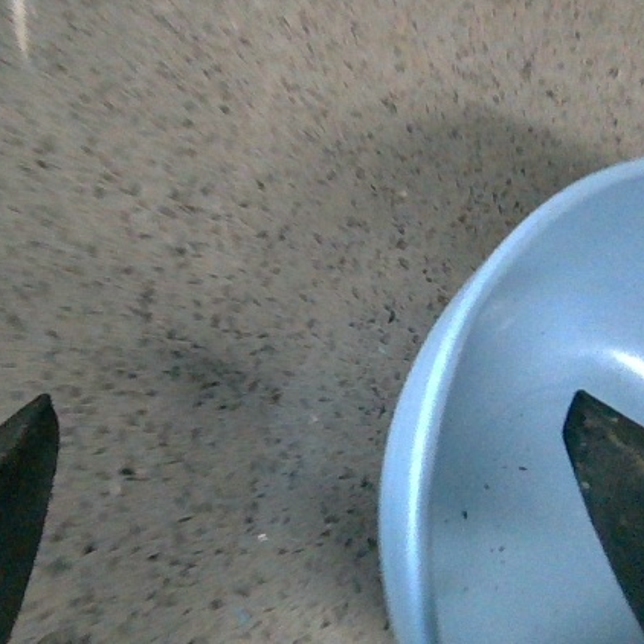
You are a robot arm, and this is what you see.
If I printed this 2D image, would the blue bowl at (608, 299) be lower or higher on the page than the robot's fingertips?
Higher.
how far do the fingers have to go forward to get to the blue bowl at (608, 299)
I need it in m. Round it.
0.04 m.
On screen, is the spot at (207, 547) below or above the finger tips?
Below.
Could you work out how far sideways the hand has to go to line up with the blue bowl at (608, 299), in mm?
Right 72 mm.
